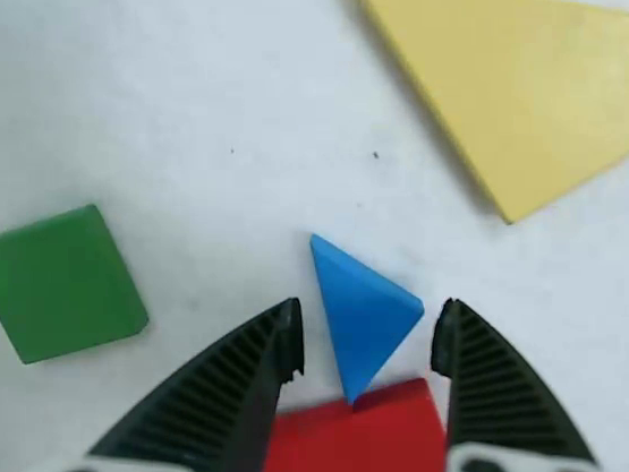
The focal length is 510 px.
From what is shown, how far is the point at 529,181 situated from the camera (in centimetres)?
11.7

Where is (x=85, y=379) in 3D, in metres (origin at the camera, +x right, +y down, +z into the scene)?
(-0.067, 0.042, 0.150)

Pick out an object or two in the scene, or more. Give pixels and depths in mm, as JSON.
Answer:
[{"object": "yellow triangle", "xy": [520, 85], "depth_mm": 112}, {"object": "small blue triangle", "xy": [363, 305], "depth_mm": 127}, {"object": "green square", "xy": [54, 281], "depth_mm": 132}]

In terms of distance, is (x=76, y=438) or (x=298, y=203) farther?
(x=76, y=438)

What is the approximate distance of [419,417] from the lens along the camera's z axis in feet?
0.45

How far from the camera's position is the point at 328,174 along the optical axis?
127mm

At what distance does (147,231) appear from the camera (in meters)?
0.14

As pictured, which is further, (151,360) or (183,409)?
(151,360)

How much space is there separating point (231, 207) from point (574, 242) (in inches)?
3.42

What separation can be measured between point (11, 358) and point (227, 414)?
93 mm

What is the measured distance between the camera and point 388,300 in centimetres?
12.6

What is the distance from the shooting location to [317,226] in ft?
0.43

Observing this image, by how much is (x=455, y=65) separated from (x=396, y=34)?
0.048 feet

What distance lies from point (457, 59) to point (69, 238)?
0.331 ft

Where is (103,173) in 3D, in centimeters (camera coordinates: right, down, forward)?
(-5.3, -1.6, 13.2)

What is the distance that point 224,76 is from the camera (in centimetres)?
12.2

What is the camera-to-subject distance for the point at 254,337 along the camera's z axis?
0.371ft

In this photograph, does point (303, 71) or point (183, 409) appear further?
point (303, 71)
